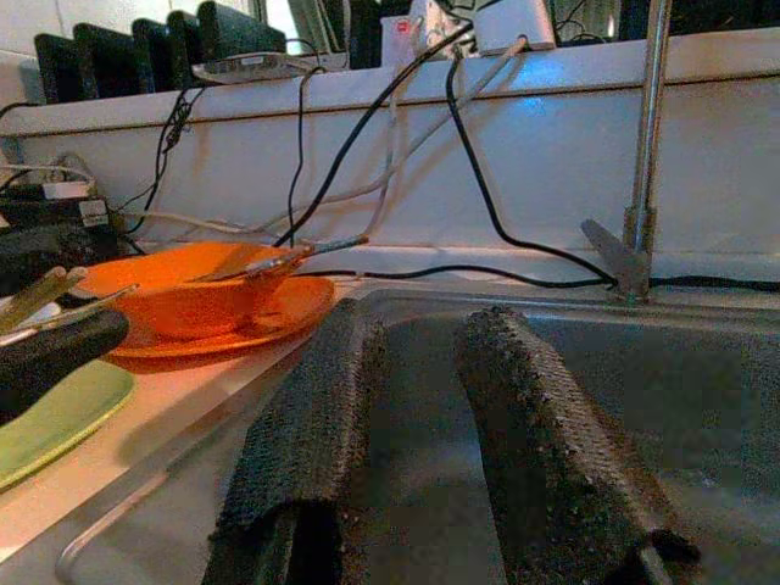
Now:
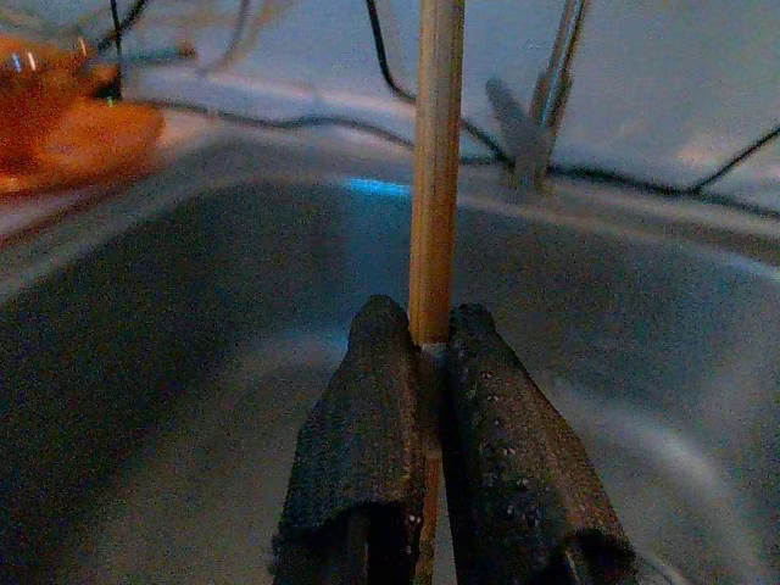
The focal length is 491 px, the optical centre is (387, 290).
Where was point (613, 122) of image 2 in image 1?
[703, 235]
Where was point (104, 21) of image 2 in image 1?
[282, 223]
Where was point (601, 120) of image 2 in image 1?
[691, 235]
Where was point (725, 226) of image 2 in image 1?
out of view
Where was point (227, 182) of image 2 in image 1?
[383, 325]
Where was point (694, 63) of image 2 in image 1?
[766, 178]
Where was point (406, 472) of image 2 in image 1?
on the gripper
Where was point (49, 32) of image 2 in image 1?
[242, 234]
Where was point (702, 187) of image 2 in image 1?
out of view
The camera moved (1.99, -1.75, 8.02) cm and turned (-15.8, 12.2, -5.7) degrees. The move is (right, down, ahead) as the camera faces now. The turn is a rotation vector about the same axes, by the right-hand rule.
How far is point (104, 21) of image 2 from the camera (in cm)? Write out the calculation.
In image 1: (282, 223)
Lens distortion: small
Corrected for the turn = (282, 223) rotated by (15.8, -12.2, 5.7) degrees = (166, 46)
Parallax in x = 166 - 104 = 62 px
Pixels from centre = 166 - 387 = -221 px
Depth = (focal length * move right - pixels from centre * move ahead) / parallax = (491 * 1.99 - (-221) * 8.02) / 62 = (977.09 - (-1772.42)) / 62 = 2749.51 / 62 = 44.3 cm
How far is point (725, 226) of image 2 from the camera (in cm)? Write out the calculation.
In image 1: out of view, so can't triangulate
Depth by eye: about 38.5 cm
